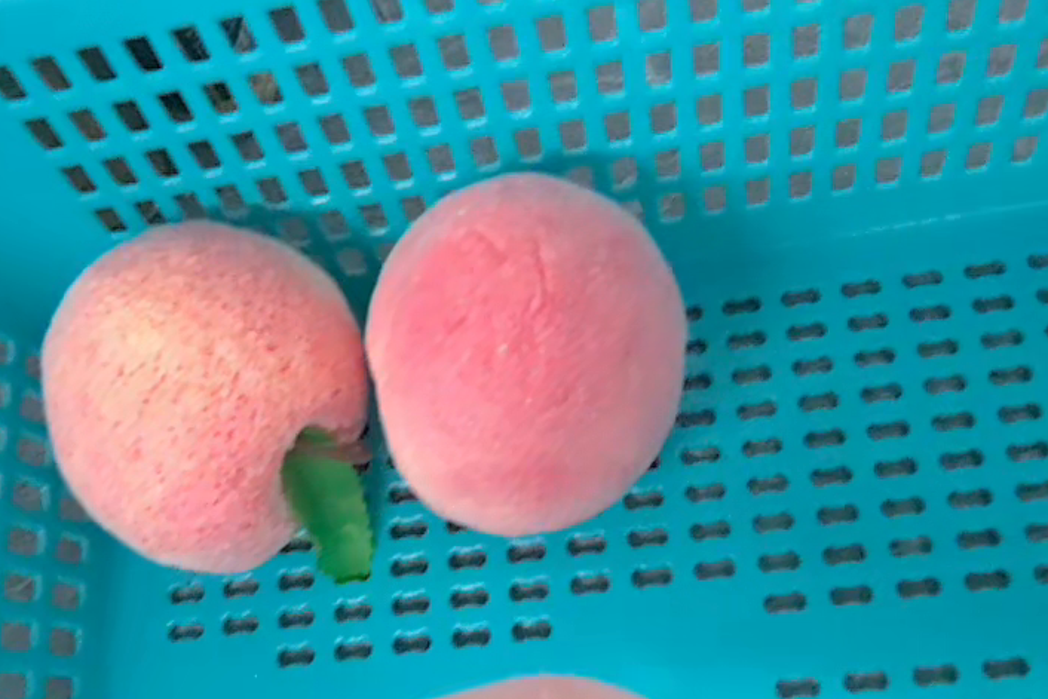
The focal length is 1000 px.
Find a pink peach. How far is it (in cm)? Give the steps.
Location: (204, 356)
Opposite edges: (104, 526), (290, 249)
Apparent size = sqrt((290 - 104)^2 + (526 - 249)^2) = 334 px
True size ≈ 6.8 cm
Distance = focal length * true size / apparent size = 1000 * 6.8 / 334 = 20.4 cm
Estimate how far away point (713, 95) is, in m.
0.22
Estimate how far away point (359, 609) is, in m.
0.26
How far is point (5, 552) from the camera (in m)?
0.23
